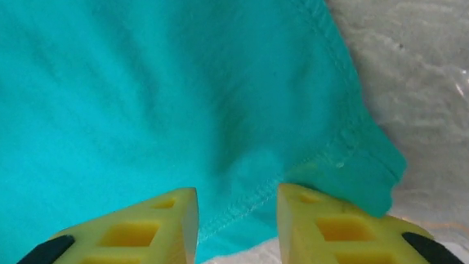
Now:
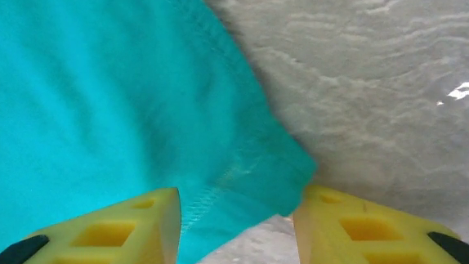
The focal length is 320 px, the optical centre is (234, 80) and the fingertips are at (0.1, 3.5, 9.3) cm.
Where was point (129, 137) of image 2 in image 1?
[198, 118]
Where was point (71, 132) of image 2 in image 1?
[134, 106]
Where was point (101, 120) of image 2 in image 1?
[167, 96]
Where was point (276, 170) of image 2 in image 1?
[367, 166]
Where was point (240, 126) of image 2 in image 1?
[334, 116]
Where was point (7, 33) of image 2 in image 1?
out of view
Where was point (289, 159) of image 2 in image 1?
[378, 154]
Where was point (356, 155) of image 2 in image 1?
[452, 151]
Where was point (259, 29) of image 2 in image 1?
[362, 9]
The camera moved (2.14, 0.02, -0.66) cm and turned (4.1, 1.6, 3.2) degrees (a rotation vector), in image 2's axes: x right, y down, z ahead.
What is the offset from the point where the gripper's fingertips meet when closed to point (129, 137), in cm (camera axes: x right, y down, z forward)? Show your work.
Match in image 1: (198, 118)
Lens distortion: small
Without the rotation = (198, 118) rotated by (-4.1, -1.6, -3.2) degrees = (191, 144)
Shift in x = 191 - 129 = 62 px
Pixels from centre = 191 - 234 = -43 px
Depth = (focal length × move right - pixels from centre × move ahead) / shift = (320 × 2.14 - (-43) × (-0.66)) / 62 = (684.8 - 28.38) / 62 = 656.42 / 62 = 10.6 cm
Right of the camera = (x - centre x) × depth / focal length = (129 - 234) × 10.6 / 320 = -3.5 cm
Down from the camera = (y - centre y) × depth / focal length = (137 - 80) × 10.6 / 320 = 1.9 cm
From the fingertips = (right, down, depth) - fingertips = (-3.5, 1.9, 10.6) - (0.1, 3.5, 9.3) = (-3.6, -1.6, 1.3) cm
If I closed now, would that point be between the fingertips? no
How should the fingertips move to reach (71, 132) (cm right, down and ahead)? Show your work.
Match in image 1: (134, 106)
Lens distortion: small
Without the rotation = (134, 106) rotated by (-4.1, -1.6, -3.2) degrees = (125, 135)
Shift in x = 125 - 71 = 54 px
Pixels from centre = 125 - 234 = -109 px
Depth = (focal length × move right - pixels from centre × move ahead) / shift = (320 × 2.14 - (-109) × (-0.66)) / 54 = (684.8 - 71.94) / 54 = 612.86 / 54 = 11.3 cm
Right of the camera = (x - centre x) × depth / focal length = (71 - 234) × 11.3 / 320 = -5.8 cm
Down from the camera = (y - centre y) × depth / focal length = (132 - 80) × 11.3 / 320 = 1.8 cm
From the fingertips = (right, down, depth) - fingertips = (-5.8, 1.8, 11.3) - (0.1, 3.5, 9.3) = (-5.9, -1.7, 2.0) cm
If I closed now, would that point be between the fingertips? no
